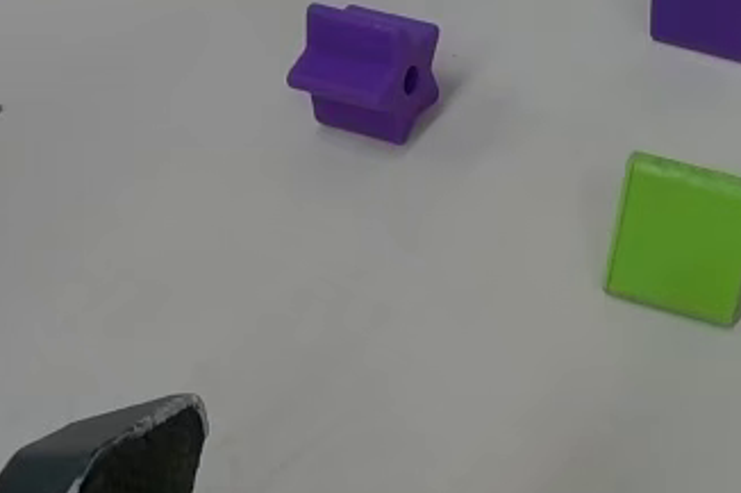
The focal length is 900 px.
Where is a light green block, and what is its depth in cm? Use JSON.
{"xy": [689, 221], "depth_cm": 18.2}
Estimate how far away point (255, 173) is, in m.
0.239
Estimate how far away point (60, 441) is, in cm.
8.0
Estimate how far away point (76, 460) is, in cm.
7.3
